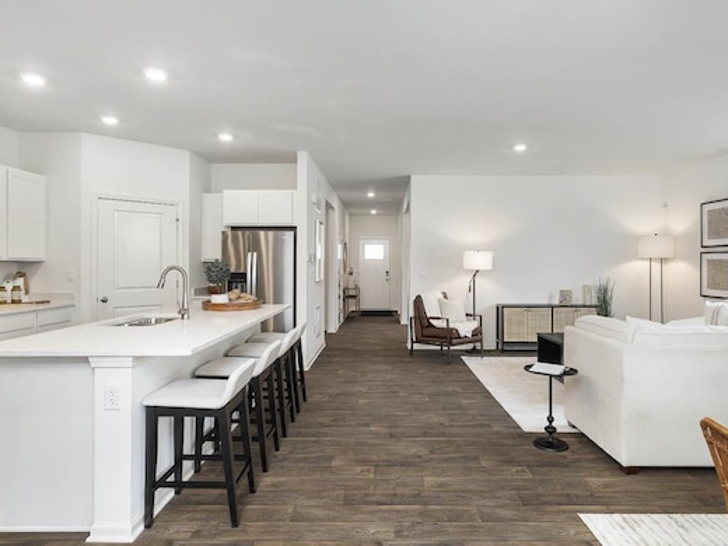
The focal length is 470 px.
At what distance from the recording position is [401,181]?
25.1ft

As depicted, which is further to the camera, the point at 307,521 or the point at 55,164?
the point at 55,164

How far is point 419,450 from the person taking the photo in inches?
131

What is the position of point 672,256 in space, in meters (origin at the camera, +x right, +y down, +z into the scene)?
(4.41, -0.23, 6.63)

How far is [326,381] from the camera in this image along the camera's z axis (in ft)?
17.4

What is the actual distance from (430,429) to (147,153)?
4.34 m

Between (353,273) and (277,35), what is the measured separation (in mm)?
9643

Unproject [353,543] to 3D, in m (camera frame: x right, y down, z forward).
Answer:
(-0.05, 1.25, 2.23)

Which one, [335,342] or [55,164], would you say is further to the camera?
[335,342]

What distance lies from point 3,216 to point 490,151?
5074 millimetres

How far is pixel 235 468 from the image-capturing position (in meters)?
3.01

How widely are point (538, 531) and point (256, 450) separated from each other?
1913 mm

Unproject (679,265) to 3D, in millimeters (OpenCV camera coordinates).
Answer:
(4499, -110, 6601)

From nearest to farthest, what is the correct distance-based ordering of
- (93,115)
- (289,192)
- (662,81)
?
(662,81), (93,115), (289,192)

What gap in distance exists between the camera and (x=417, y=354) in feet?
22.5

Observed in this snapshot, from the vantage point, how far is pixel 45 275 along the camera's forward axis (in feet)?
16.7

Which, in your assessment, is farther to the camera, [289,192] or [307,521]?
[289,192]

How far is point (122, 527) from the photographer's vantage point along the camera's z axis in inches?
90.0

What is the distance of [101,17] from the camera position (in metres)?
2.62

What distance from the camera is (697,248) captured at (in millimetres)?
6226

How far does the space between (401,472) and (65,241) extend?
426cm

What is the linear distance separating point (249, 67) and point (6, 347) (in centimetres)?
221

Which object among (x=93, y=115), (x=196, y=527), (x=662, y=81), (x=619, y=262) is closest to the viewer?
(x=196, y=527)
